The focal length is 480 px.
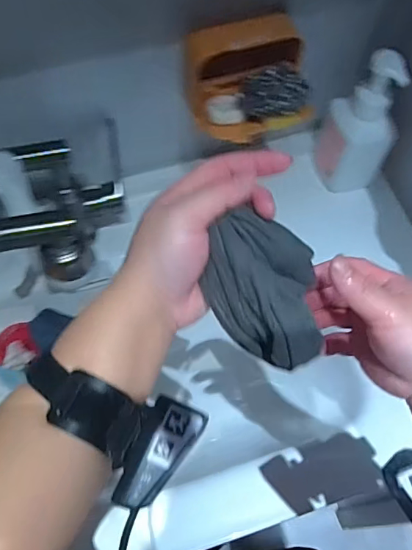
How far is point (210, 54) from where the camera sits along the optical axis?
562mm

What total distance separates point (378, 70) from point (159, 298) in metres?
0.47

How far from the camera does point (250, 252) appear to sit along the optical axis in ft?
0.94

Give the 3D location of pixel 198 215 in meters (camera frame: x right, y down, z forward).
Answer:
(-0.005, -0.029, 0.281)

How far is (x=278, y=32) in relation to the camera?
1.888 ft

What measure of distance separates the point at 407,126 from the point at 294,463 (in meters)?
0.46

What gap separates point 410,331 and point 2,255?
50.7 centimetres

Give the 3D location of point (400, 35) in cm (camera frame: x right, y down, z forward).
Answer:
(23.3, -27.2, 65.5)

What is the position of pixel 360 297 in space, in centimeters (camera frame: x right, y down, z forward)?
(9.7, 1.9, 30.5)

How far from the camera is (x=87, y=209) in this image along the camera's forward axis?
61.2cm

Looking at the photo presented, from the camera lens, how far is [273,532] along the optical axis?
3.852 feet

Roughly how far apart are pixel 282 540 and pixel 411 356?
1079mm

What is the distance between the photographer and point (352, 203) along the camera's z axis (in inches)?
28.61

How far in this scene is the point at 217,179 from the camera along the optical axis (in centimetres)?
29.6

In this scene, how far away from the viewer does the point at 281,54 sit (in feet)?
1.94

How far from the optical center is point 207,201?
11.17 inches

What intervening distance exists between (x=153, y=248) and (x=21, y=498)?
0.15 m

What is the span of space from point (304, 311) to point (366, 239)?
45.5 cm
